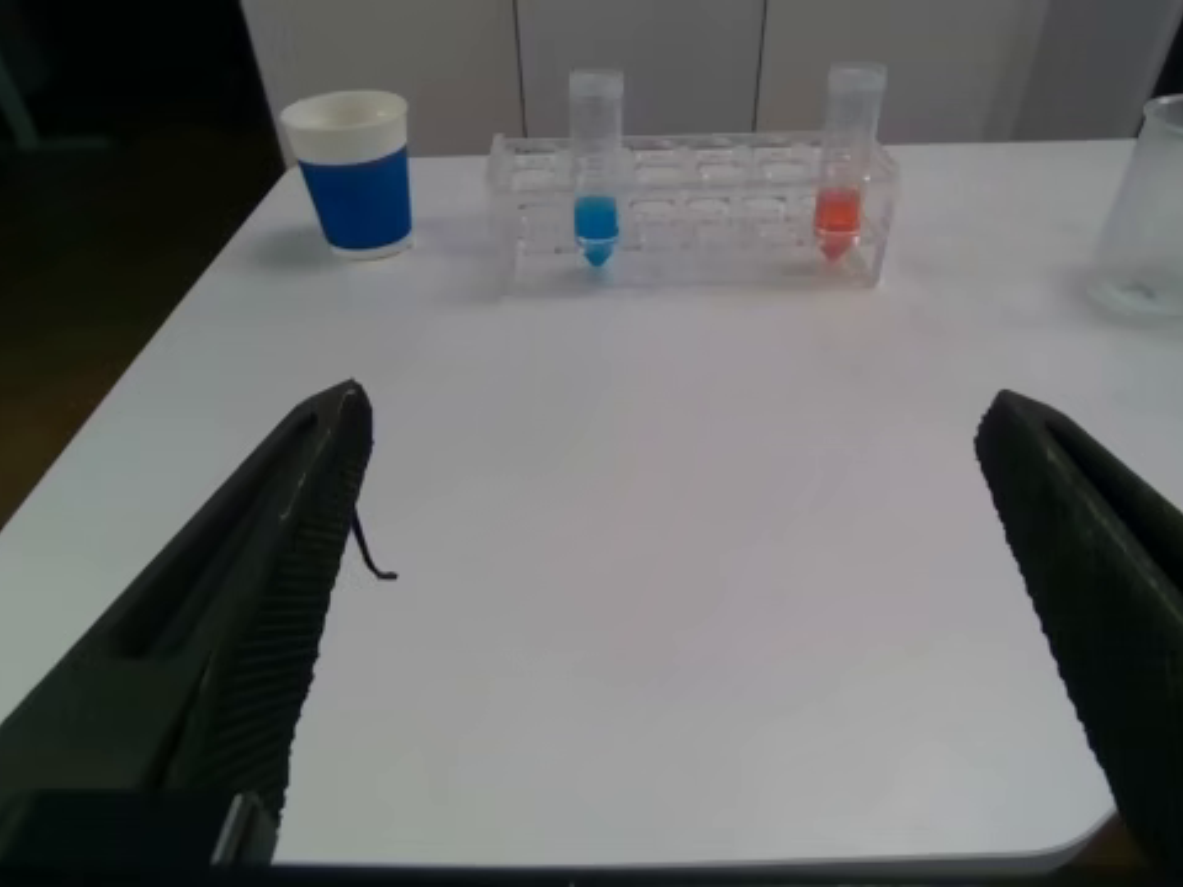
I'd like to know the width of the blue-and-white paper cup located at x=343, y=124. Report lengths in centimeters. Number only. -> 6.4
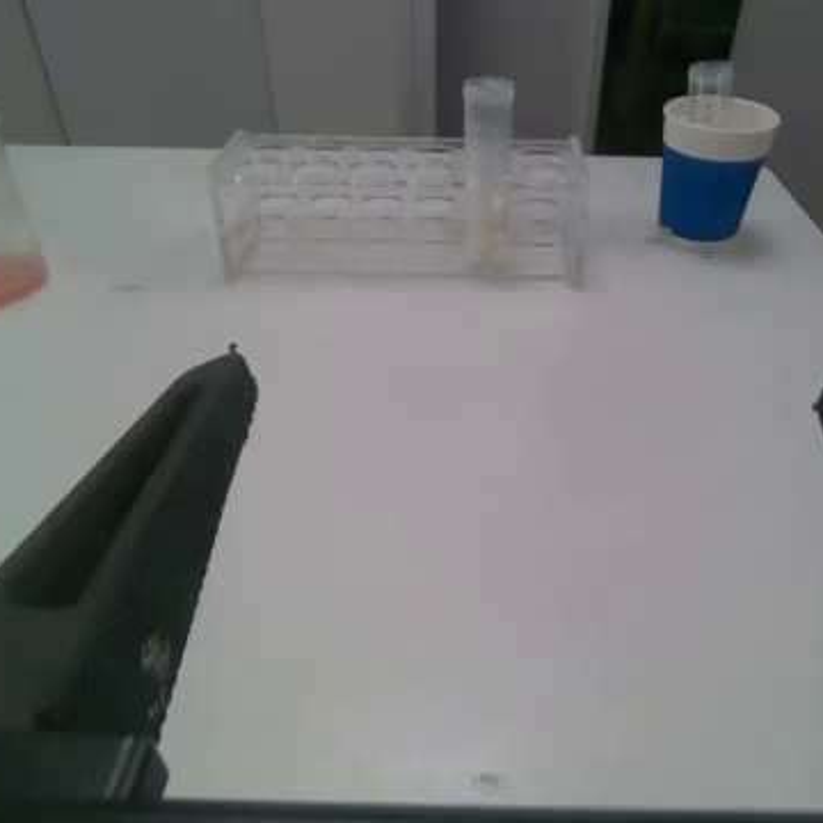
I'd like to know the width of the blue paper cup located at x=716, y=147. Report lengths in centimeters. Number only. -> 6.3
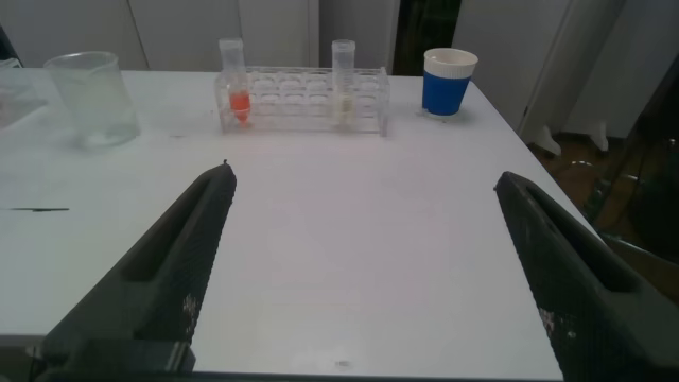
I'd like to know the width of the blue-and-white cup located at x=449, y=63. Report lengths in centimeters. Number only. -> 6.5
